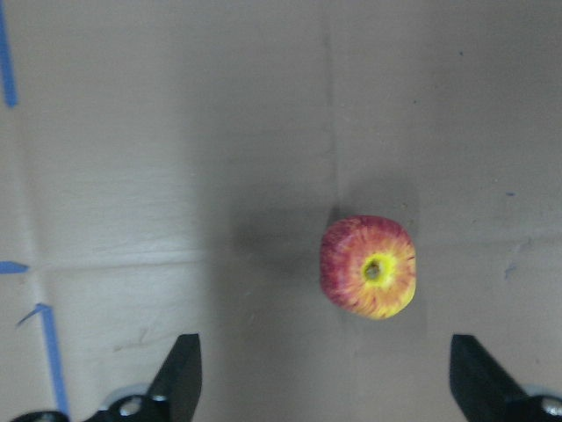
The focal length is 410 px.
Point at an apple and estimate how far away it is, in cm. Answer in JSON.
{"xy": [367, 252], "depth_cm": 24.3}
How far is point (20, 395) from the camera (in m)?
0.314
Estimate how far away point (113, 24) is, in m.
0.275
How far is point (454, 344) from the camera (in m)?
0.136
